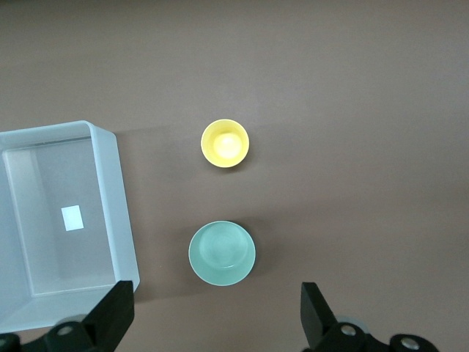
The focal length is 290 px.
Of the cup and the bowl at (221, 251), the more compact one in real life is the cup.
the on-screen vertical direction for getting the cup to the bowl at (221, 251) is down
